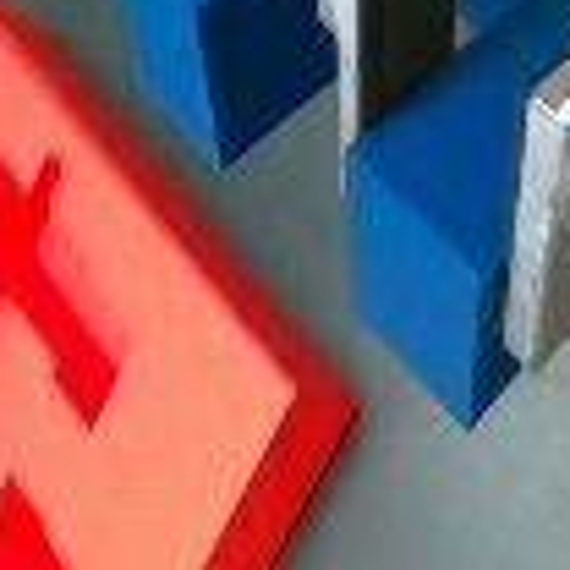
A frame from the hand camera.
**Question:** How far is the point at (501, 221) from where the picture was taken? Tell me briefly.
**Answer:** Maybe 14.6 cm.

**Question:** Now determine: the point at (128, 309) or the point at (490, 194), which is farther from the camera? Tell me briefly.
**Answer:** The point at (128, 309), I'd say.

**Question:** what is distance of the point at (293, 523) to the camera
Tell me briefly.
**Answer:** It's about 34.0 cm away.

